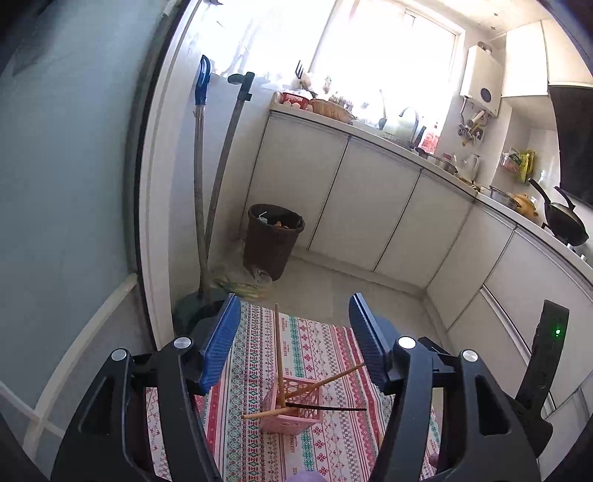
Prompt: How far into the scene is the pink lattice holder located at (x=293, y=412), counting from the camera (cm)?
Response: 31.1 cm

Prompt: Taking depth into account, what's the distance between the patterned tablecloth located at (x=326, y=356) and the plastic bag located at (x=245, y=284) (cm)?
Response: 56.9 cm

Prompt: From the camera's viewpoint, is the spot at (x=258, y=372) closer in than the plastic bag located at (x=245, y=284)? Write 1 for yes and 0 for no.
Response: 1

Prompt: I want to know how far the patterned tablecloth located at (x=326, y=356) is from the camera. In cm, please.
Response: 47.3 cm

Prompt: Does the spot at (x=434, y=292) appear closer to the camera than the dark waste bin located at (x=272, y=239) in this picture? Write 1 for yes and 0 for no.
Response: 0

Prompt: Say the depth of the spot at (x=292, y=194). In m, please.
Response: 1.150 m

